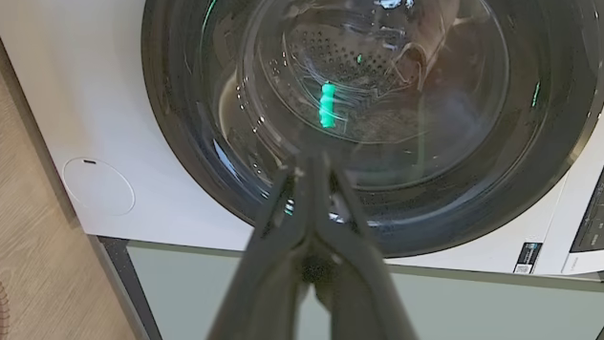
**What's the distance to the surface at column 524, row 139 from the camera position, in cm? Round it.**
I'd estimate 50 cm.

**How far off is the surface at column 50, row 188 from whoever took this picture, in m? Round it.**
Close to 0.72 m.

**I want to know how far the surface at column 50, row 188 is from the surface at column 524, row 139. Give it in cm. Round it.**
Approximately 66 cm.

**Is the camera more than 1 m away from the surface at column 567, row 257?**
no

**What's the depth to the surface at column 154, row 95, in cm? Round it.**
Around 52 cm.

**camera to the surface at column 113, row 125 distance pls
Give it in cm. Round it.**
It's roughly 61 cm from the lens.

